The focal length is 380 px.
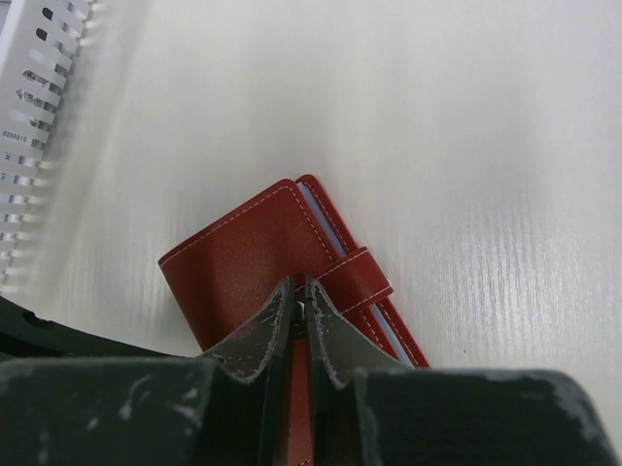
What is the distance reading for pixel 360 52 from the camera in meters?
0.166

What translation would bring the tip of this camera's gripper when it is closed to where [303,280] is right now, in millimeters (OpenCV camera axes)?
(1, -3, 2)

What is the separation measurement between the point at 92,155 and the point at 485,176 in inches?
7.21

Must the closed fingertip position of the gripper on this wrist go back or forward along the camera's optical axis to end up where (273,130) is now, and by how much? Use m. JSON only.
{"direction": "forward", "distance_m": 0.022}

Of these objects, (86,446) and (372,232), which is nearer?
(86,446)

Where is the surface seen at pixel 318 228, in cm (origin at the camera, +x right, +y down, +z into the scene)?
(0.3, -0.3, 15.2)

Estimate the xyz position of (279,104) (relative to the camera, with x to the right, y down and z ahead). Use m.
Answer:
(-0.014, -0.060, 0.172)

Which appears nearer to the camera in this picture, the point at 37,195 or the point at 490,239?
the point at 490,239

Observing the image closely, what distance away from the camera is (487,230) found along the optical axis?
152 mm

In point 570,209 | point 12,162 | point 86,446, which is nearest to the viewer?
point 86,446

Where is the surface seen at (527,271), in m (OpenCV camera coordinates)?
(0.085, 0.014, 0.148)

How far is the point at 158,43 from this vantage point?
0.185 metres

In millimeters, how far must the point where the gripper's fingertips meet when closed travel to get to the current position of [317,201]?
37

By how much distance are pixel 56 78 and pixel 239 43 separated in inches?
3.66

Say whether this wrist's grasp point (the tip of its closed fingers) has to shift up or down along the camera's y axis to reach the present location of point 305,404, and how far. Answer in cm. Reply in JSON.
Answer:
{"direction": "down", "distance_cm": 4.5}

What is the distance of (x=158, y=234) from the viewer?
0.586 feet

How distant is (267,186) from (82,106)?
10.8 centimetres

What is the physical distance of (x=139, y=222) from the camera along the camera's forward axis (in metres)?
0.181

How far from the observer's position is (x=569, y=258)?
0.145 meters

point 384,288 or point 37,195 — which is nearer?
point 384,288

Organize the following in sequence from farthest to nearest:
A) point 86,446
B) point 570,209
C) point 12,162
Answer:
point 12,162 → point 570,209 → point 86,446

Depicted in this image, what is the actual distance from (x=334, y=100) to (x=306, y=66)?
21 millimetres

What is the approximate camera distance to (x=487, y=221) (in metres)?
0.152

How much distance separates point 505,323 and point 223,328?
11.4 cm

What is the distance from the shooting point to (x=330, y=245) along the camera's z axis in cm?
15.0

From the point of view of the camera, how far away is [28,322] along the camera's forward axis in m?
0.106

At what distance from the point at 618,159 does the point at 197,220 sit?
0.572 feet
